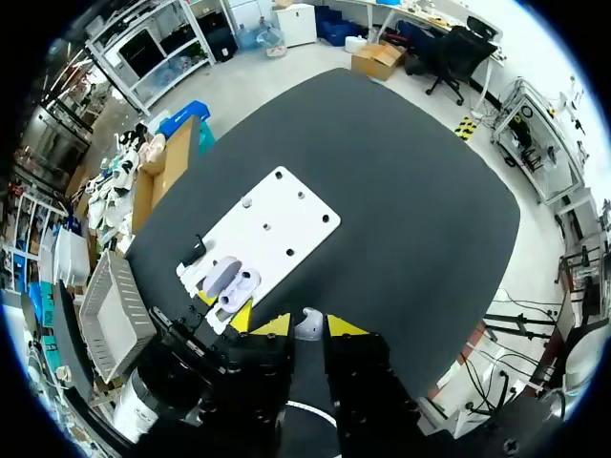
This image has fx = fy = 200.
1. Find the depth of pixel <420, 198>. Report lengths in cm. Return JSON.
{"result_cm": 33.6}
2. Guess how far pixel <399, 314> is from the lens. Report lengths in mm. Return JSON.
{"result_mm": 297}
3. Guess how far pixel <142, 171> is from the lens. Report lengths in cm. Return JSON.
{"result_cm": 63.6}
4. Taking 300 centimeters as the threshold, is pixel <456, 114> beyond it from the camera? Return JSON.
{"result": false}
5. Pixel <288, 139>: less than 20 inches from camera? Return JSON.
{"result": true}
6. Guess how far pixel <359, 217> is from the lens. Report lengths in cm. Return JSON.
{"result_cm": 33.8}
